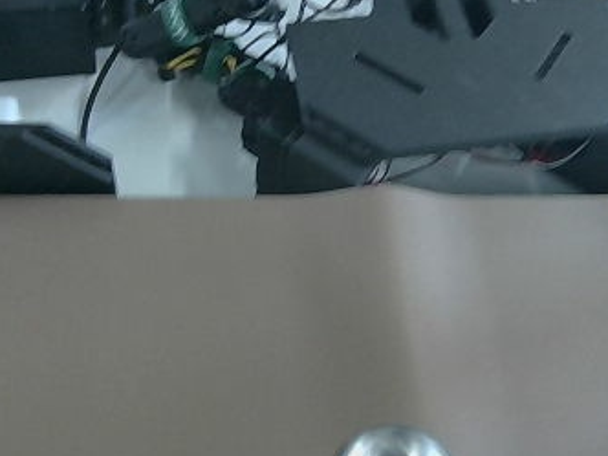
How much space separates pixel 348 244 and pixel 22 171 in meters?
0.200

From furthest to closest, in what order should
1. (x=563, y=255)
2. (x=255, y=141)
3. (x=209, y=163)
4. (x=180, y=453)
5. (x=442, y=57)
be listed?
(x=209, y=163) > (x=255, y=141) > (x=442, y=57) > (x=563, y=255) > (x=180, y=453)

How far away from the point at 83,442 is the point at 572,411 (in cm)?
26.3

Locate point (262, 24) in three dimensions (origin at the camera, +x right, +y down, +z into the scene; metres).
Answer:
(-0.035, -0.174, 0.718)

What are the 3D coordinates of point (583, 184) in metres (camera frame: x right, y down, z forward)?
(0.216, -0.034, 0.650)

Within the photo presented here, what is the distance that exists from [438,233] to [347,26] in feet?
0.541

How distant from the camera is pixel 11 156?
50.2cm

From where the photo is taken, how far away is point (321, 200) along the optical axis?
53.4 centimetres

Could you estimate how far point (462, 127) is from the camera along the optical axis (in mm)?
545

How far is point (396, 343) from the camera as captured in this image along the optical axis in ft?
1.605

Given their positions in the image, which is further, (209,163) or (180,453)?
(209,163)

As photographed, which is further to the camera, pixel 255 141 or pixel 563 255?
pixel 255 141

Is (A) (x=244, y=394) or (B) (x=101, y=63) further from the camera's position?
(B) (x=101, y=63)

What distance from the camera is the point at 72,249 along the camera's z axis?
1.663 ft

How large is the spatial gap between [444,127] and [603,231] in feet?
0.396

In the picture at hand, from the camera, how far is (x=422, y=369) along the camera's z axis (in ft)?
1.583

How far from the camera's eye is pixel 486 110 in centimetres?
55.4

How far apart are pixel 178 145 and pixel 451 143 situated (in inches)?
9.25

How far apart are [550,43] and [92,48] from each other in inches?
14.01

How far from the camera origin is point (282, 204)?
1.745ft

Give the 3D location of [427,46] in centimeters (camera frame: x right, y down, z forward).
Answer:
(8.6, -12.6, 58.2)

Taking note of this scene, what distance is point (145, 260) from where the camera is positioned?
506 mm

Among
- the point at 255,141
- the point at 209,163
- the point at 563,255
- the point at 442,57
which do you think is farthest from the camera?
the point at 209,163
